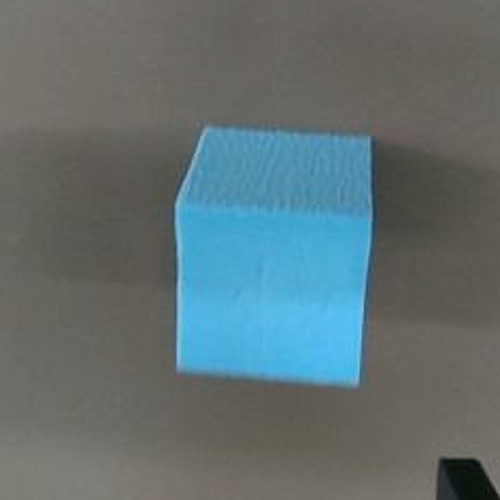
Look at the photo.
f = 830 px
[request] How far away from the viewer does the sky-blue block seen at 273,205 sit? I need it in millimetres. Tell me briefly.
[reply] It's 252 mm away.
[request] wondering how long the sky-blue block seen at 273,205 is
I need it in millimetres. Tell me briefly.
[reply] About 85 mm, I think.
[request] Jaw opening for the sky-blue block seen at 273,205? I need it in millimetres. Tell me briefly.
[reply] Maybe 58 mm.
